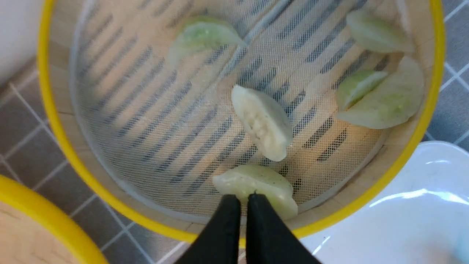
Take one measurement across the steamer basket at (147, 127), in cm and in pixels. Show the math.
Physical size ≈ 23.6 cm
Edges: (50, 121), (429, 121)
Apparent size = 429 - 50 = 379 px
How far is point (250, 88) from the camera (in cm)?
24.4
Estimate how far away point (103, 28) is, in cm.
24.8
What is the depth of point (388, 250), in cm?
25.2
